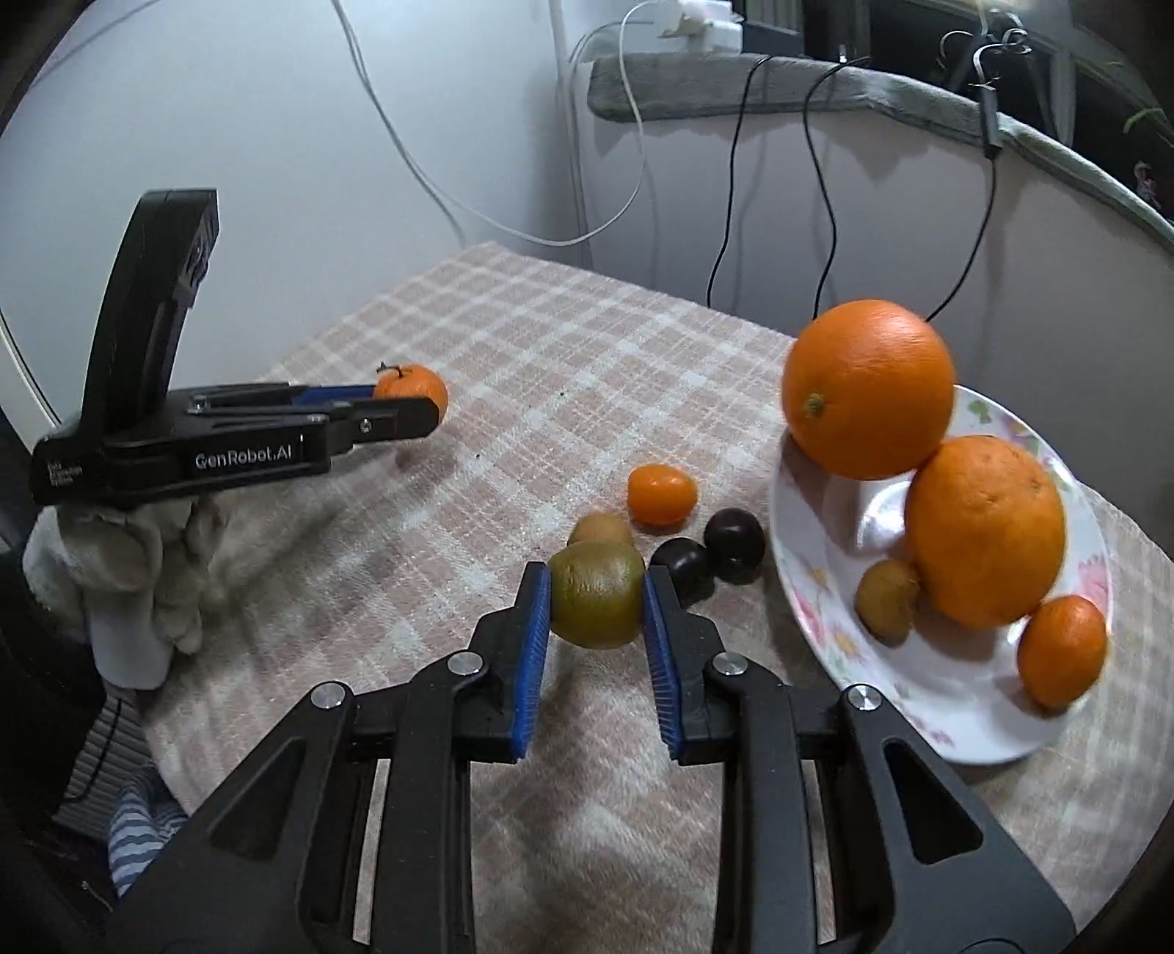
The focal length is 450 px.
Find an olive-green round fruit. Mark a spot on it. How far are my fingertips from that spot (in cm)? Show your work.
Where the fingertips would meet: at (595, 588), depth ≈ 12.9 cm
Olive-green round fruit: at (596, 577), depth ≈ 11.9 cm
Ahead = object depth − fingertip depth = 11.9 − 12.9 = -1.0 cm
Right of the fingertips ≈ 0.0 cm
Down from the fingertips ≈ -0.6 cm
Total distance = √(ahead² + right² + down²) = √((-1.0)² + 0.0² + (-0.6)²) = 1.2 cm
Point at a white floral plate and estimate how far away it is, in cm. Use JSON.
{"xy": [952, 680], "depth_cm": 10.9}
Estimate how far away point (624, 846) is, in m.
0.100
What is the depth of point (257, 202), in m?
0.247
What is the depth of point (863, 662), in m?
0.110
